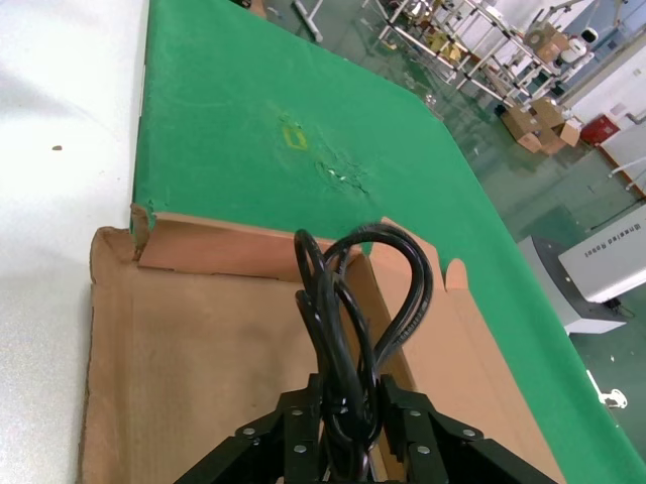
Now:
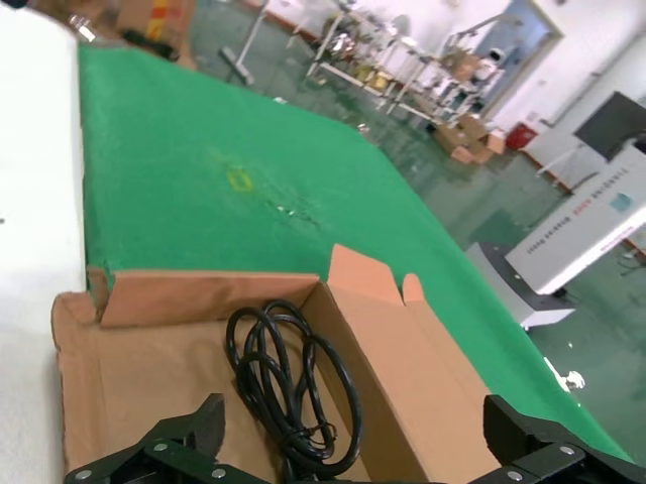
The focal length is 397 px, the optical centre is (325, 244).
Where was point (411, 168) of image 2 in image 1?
[472, 150]
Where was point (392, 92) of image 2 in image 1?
[465, 66]
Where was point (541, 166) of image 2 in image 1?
[617, 166]
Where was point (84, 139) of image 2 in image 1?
[145, 76]
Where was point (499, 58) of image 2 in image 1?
[592, 40]
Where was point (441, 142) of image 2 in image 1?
[509, 126]
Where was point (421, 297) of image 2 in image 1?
[464, 286]
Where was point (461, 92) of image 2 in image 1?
[542, 74]
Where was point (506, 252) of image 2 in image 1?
[560, 252]
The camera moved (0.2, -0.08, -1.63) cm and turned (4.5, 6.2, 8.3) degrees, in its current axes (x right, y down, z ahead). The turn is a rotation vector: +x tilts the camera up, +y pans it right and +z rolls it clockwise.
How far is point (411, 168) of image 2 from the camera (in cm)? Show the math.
In image 1: (472, 150)
Lens distortion: small
Corrected for the turn = (472, 150) rotated by (-4.5, -6.2, -8.3) degrees = (411, 169)
Shift in y = 169 - 168 = 1 px, too small to triangulate
Estimated depth ≈ 364.7 cm
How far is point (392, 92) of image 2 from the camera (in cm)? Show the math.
In image 1: (465, 66)
Lens distortion: small
Corrected for the turn = (465, 66) rotated by (-4.5, -6.2, -8.3) degrees = (392, 92)
Shift in x = 392 - 392 = 0 px, too small to triangulate
Estimated depth ≈ 489.9 cm
